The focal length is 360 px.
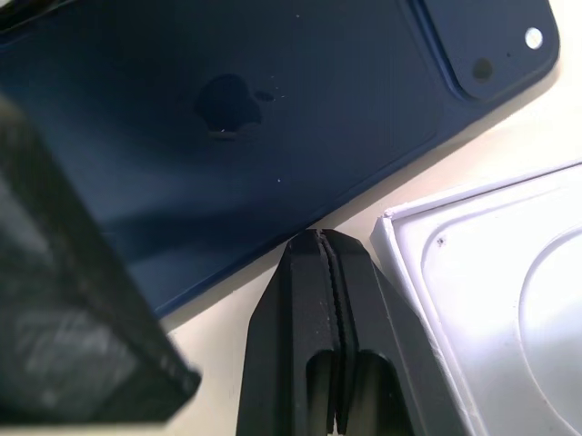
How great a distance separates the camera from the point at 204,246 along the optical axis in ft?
0.30

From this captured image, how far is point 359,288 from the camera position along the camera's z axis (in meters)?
0.07

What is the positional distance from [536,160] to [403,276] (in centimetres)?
6.0

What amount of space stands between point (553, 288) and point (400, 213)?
0.140 ft

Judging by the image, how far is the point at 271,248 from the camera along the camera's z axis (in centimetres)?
9.3

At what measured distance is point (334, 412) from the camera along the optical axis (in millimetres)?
62

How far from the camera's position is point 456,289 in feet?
0.29

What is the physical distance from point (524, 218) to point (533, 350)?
3.3 cm

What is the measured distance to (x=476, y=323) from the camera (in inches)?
3.35

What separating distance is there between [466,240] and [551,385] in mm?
37

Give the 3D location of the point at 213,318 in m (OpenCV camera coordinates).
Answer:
(-0.019, 0.026, 0.093)

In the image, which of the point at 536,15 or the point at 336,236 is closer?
the point at 336,236

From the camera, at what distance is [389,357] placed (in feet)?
0.18

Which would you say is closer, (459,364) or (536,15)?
(459,364)

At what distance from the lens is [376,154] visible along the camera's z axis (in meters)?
0.10

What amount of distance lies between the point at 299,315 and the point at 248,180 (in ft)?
0.14

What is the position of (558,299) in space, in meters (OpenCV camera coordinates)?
(0.068, 0.020, 0.088)

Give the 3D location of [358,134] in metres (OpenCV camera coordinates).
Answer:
(0.020, -0.023, 0.099)

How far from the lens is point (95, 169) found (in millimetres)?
85
